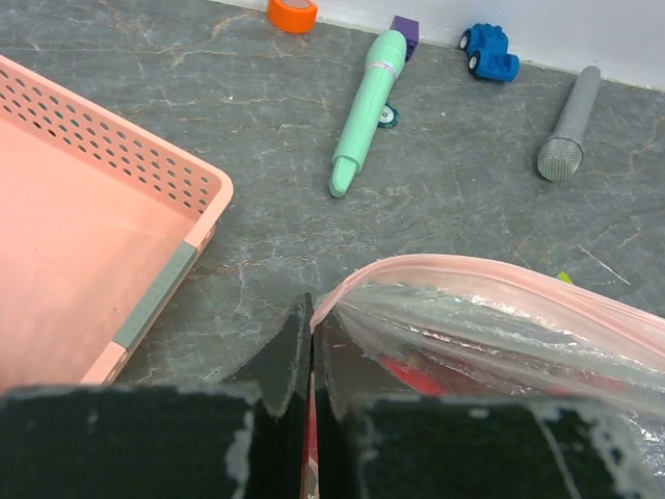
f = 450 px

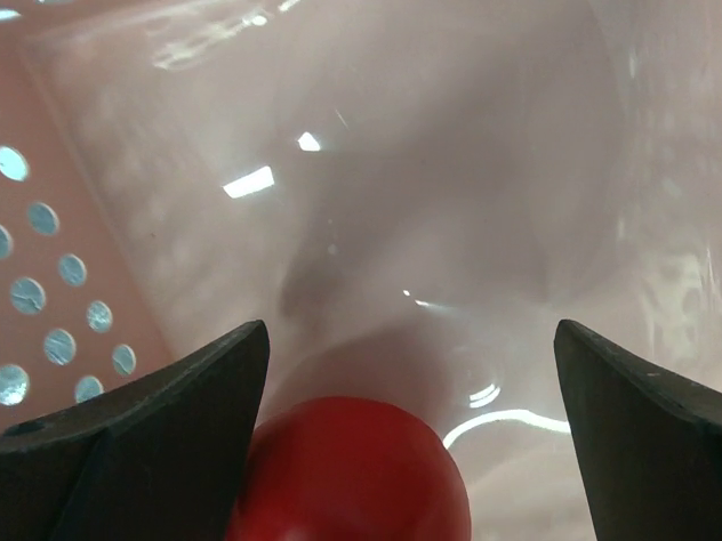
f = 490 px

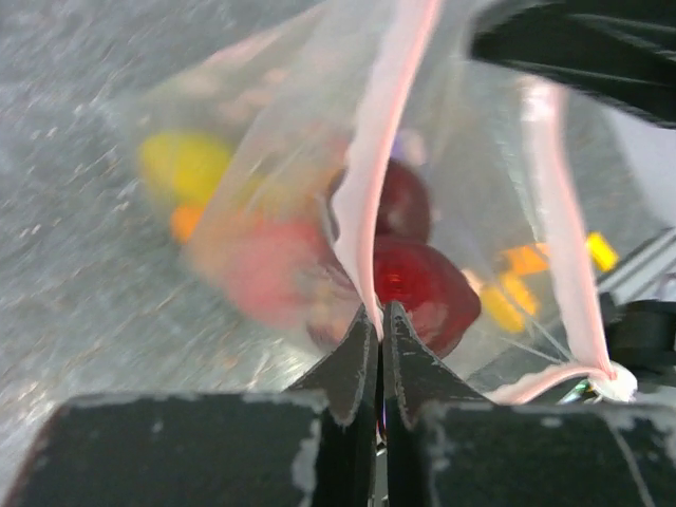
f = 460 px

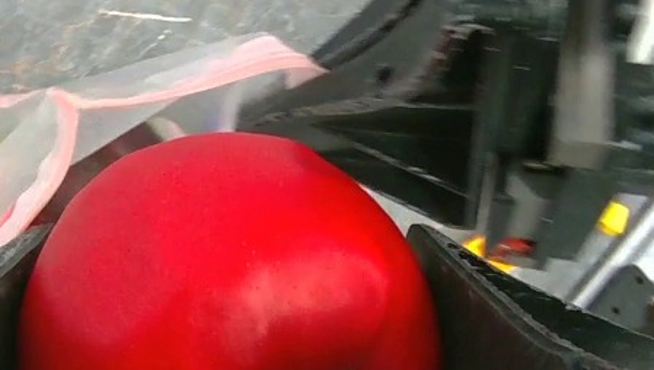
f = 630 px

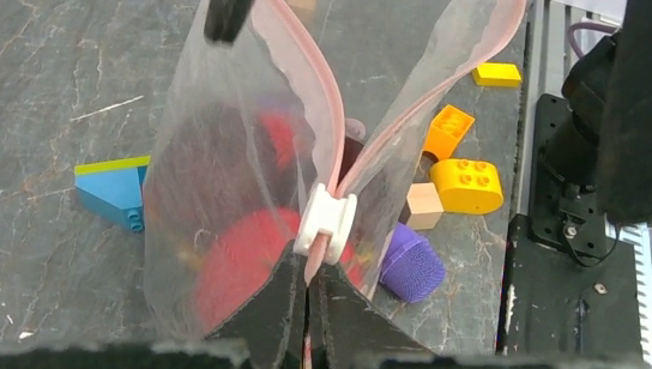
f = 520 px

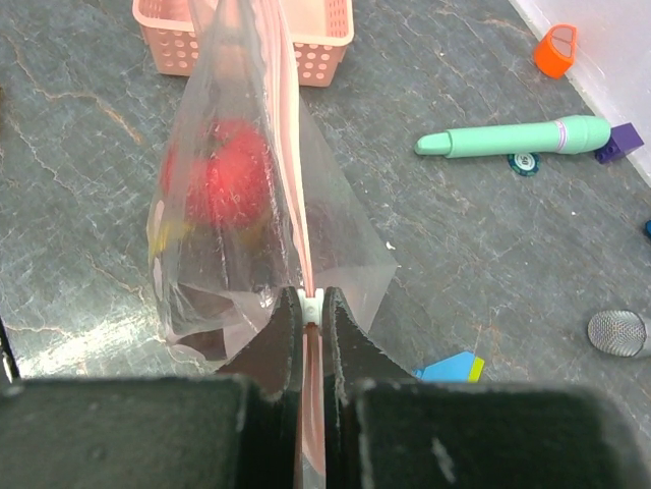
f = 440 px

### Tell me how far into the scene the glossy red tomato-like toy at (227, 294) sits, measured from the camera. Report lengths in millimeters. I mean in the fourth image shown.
Roughly 92 millimeters.

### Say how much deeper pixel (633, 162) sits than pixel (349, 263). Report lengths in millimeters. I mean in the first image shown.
Roughly 178 millimeters.

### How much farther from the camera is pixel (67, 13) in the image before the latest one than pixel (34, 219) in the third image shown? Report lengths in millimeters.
187 millimeters.

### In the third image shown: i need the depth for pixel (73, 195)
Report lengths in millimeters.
Roughly 374 millimeters.

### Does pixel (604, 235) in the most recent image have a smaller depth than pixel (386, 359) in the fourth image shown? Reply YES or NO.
NO.

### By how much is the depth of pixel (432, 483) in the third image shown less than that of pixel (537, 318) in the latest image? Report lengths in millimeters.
428 millimeters.

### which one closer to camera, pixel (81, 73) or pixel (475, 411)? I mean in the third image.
Pixel (475, 411).

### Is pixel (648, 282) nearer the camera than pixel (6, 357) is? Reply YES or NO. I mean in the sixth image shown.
NO.

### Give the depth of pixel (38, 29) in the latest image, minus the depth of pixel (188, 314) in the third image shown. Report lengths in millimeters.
79 millimeters.

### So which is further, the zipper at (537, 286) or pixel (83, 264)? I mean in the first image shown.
Pixel (83, 264).

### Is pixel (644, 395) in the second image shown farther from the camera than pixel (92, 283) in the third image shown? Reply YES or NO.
NO.

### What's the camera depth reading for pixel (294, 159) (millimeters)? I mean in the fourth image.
Roughly 117 millimeters.

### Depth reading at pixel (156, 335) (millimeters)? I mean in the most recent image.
Roughly 386 millimeters.

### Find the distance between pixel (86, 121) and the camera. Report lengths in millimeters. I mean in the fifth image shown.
Roughly 470 millimeters.

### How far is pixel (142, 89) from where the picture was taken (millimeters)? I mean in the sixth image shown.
Roughly 466 millimeters.

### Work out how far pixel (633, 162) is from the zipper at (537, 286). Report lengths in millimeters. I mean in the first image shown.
Roughly 564 millimeters.

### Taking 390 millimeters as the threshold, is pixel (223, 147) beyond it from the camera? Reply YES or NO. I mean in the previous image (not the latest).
NO.

